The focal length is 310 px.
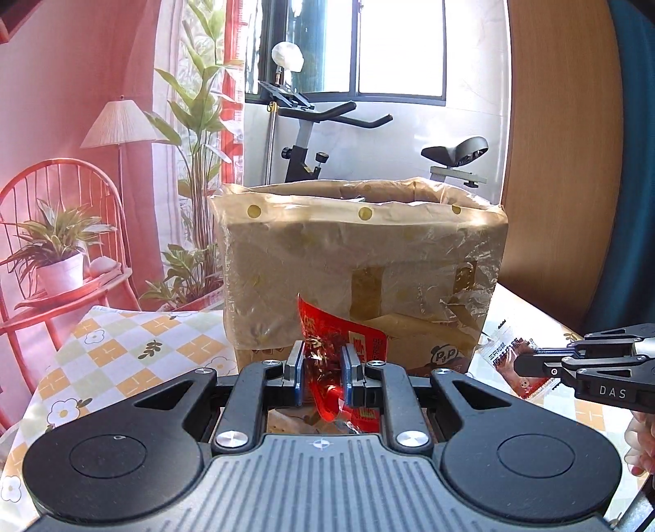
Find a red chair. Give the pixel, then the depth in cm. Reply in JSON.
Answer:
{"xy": [67, 298], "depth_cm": 58.6}

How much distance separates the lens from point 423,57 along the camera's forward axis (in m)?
1.14

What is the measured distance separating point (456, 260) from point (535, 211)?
48.4 centimetres

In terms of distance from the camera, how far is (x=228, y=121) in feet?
3.06

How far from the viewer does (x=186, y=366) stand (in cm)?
37.9

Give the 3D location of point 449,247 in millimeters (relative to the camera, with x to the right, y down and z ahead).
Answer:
(121, -29, 275)

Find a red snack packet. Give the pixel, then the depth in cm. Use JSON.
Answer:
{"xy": [328, 339], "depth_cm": 14.2}

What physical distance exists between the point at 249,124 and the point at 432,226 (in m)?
1.46

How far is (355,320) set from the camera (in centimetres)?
28.3

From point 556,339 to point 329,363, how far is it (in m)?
0.51

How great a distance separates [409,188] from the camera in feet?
1.50

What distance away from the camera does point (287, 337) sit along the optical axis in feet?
0.91

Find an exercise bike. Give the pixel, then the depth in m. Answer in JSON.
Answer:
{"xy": [297, 162], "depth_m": 1.232}

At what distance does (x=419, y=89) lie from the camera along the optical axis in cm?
123.2

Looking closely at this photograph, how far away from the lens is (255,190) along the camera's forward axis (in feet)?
1.34

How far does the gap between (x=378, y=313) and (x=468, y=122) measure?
3.844ft

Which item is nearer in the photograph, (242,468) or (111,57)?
(242,468)

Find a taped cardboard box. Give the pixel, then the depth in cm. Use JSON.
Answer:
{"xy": [360, 262], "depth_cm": 26.0}

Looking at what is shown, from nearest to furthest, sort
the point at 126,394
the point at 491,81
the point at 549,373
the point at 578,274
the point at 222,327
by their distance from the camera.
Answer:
the point at 549,373, the point at 126,394, the point at 222,327, the point at 578,274, the point at 491,81

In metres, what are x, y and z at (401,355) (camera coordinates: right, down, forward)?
(0.086, 0.086, 0.322)

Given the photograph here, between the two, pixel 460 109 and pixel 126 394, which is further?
pixel 460 109
